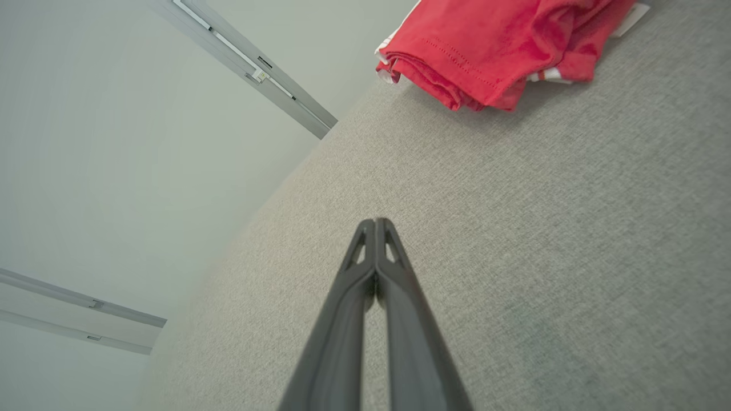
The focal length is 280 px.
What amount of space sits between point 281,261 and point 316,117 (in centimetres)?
48.1

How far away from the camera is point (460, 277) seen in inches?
6.45

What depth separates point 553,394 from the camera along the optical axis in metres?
0.113

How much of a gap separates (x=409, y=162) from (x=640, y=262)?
0.161 m

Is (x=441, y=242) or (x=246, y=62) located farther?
(x=246, y=62)

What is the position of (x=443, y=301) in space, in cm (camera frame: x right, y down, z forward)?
(4.7, 5.7, 16.4)

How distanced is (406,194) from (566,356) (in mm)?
141

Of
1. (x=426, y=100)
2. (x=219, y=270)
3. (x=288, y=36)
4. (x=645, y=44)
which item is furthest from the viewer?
(x=288, y=36)

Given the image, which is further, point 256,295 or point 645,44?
point 256,295

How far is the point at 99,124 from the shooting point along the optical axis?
592 mm

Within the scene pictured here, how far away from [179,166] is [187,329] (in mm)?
428

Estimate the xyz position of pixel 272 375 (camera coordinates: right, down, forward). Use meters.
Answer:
(-0.078, 0.147, 0.237)

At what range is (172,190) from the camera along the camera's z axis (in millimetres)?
719

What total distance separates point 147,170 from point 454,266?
2.567ft

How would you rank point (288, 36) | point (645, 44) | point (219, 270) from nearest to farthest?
point (645, 44) → point (219, 270) → point (288, 36)

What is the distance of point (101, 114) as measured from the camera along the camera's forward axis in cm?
58.4

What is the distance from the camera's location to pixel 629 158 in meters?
0.133

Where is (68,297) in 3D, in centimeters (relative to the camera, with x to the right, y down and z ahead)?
(-91.0, 28.6, 81.9)

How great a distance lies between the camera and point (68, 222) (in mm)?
698

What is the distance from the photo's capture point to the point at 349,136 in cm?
35.7

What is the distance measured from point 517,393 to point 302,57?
0.674 meters

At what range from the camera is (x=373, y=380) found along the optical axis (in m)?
0.171

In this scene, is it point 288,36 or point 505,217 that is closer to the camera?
point 505,217
